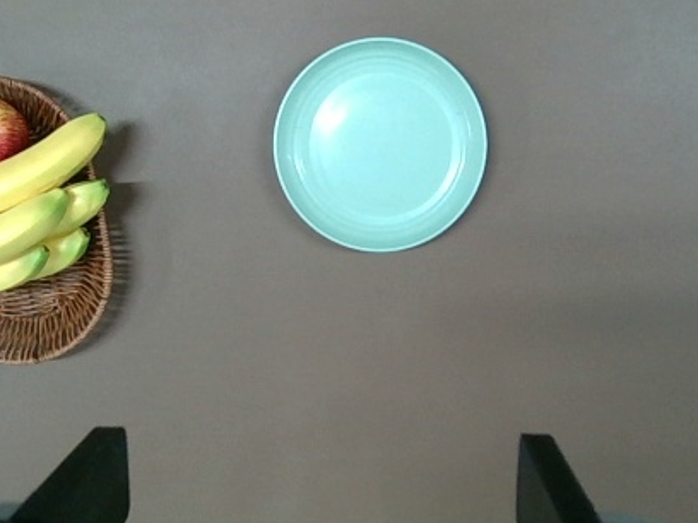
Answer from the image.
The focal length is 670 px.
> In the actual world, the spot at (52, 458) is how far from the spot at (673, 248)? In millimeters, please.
approx. 672 millimeters
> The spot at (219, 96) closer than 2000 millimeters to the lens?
yes
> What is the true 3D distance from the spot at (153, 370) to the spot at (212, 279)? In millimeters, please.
approx. 115 millimeters
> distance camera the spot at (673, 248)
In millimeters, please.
approx. 642 millimeters
